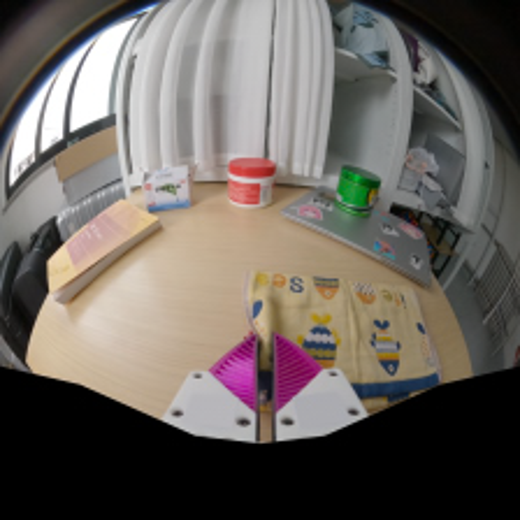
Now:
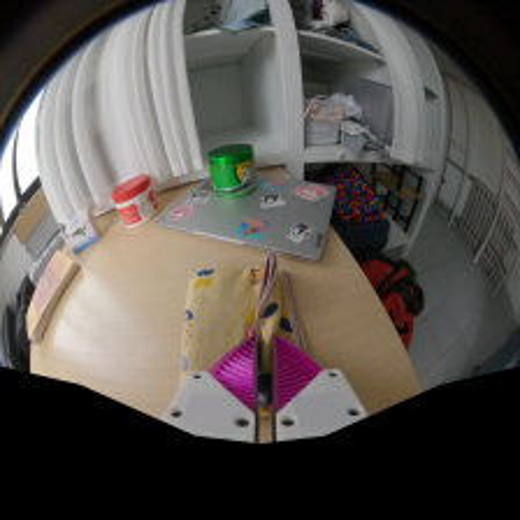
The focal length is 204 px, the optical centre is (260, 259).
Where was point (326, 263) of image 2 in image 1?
[432, 291]
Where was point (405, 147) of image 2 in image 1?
[464, 210]
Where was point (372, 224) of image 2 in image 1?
hidden
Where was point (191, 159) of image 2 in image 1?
[314, 164]
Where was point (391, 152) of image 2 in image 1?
[455, 212]
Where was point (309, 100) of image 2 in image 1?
[409, 150]
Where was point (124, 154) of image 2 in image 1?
[243, 130]
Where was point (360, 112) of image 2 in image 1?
[437, 171]
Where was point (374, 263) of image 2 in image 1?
hidden
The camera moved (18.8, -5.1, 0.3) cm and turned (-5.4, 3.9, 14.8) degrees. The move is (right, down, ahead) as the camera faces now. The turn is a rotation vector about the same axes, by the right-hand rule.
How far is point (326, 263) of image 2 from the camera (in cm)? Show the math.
Same point in image 1: (432, 291)
Lens distortion: too large to triangulate
Estimated depth ~ 26.9 cm
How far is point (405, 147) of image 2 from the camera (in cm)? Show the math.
Same point in image 1: (464, 210)
Lens distortion: too large to triangulate
Estimated depth ~ 41.0 cm
